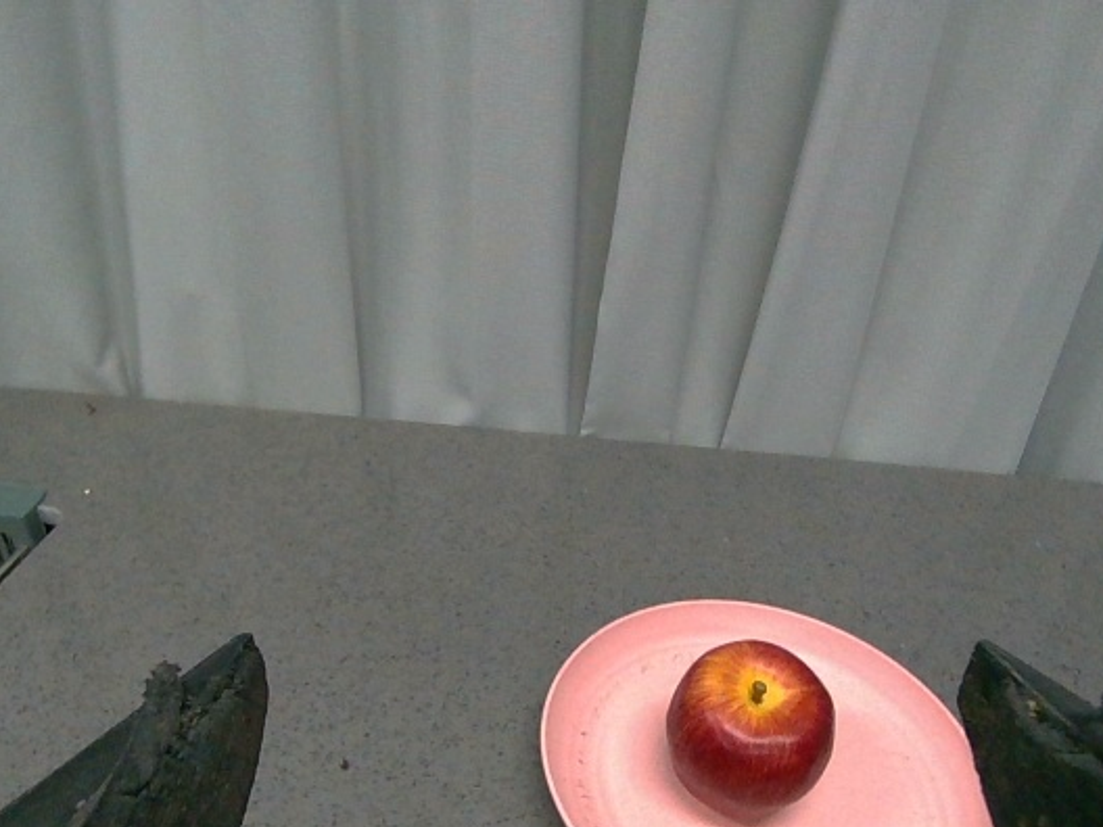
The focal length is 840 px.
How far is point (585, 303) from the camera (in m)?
0.691
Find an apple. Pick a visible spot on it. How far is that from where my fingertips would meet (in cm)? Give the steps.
Where the fingertips would meet: at (613, 665), depth ≈ 10.2 cm
Apple: at (751, 719), depth ≈ 38.0 cm
Ahead = object depth − fingertip depth = 38.0 − 10.2 = 27.8 cm
Right of the fingertips ≈ 9.1 cm
Down from the fingertips ≈ 7.5 cm
Straight-line distance = √(ahead² + right² + down²) = √(27.8² + 9.1² + 7.5²) = 30.2 cm
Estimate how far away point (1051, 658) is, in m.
0.537
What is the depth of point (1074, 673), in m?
0.527
